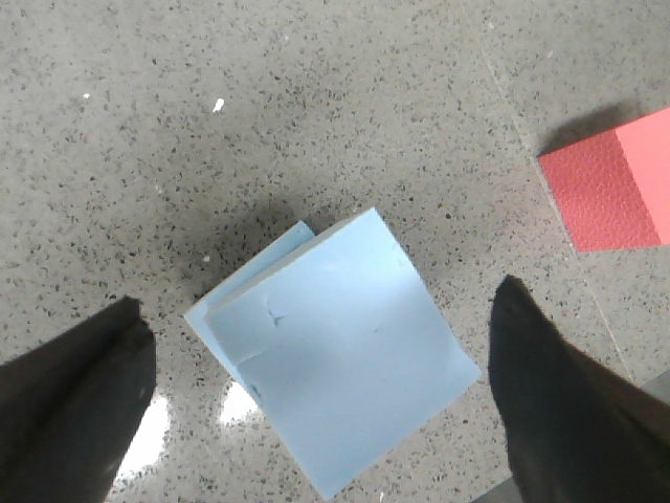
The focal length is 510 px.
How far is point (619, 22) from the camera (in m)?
0.323
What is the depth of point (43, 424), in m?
0.068
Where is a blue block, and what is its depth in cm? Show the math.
Location: (329, 327)
Edge pixels: (258, 404), (420, 278)
Apparent size = √((420 − 258)² + (404 − 278)²) = 205 px
Real size ≈ 5.7 cm
Distance from the camera = focal length × real size / apparent size = 510 × 5.7 / 205 = 14.2 cm
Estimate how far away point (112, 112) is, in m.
0.249
